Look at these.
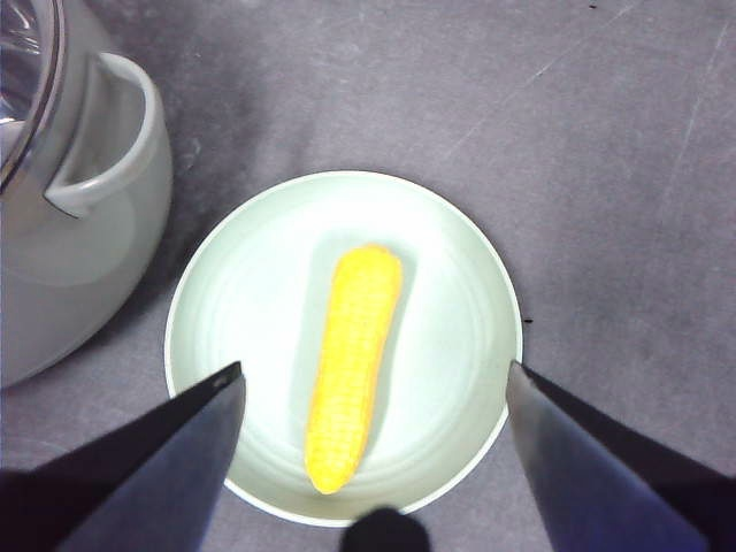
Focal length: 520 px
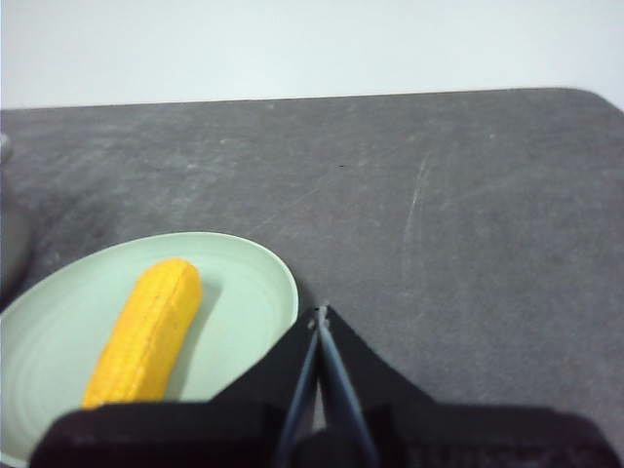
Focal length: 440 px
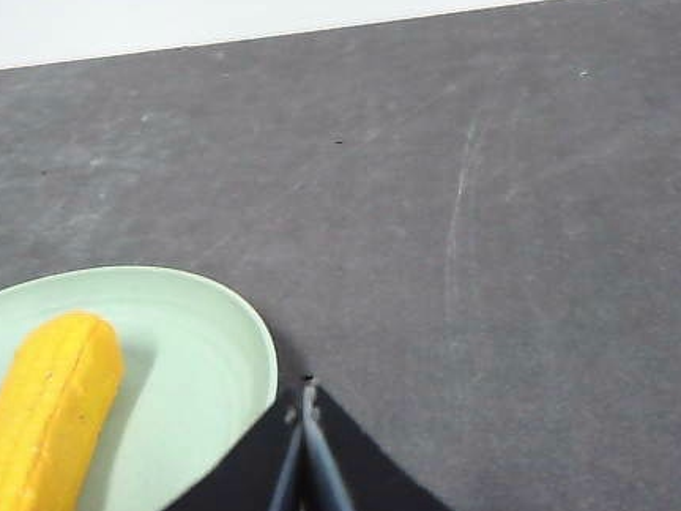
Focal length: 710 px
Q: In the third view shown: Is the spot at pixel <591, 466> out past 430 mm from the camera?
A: no
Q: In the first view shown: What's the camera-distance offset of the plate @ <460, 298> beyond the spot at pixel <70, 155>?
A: 100 mm
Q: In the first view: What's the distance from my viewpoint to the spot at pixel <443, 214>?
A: 317 mm
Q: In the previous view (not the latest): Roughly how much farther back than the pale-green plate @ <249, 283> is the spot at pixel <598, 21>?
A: 323 mm
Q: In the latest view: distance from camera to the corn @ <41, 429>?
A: 249 mm
